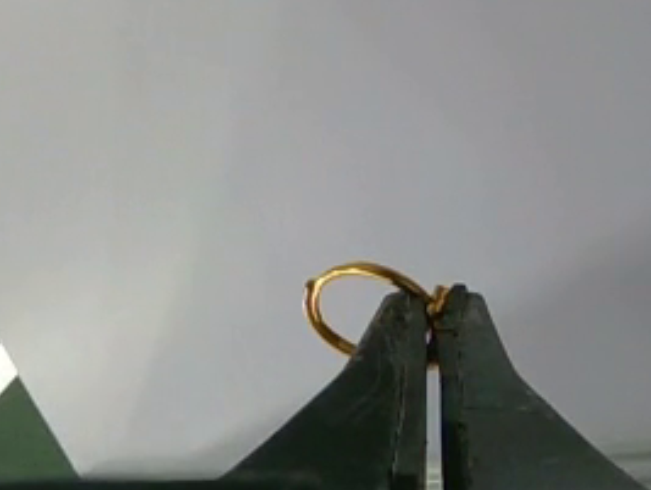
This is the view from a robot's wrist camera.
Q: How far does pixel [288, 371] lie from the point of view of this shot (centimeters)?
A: 86.1 cm.
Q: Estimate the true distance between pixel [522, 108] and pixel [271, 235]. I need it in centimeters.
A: 24.0 cm.
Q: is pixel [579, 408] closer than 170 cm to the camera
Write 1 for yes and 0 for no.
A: 1
